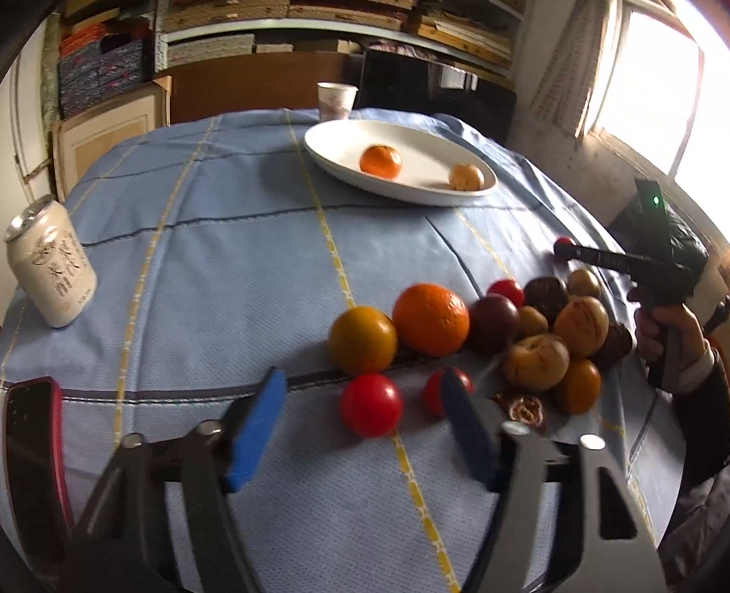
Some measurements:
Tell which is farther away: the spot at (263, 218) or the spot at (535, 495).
the spot at (263, 218)
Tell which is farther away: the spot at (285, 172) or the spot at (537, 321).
the spot at (285, 172)
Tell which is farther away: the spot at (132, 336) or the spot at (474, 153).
the spot at (474, 153)
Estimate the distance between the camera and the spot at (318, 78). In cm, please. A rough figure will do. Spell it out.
ninety-nine centimetres
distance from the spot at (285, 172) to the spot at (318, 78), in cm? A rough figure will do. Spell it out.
one hundred nine centimetres
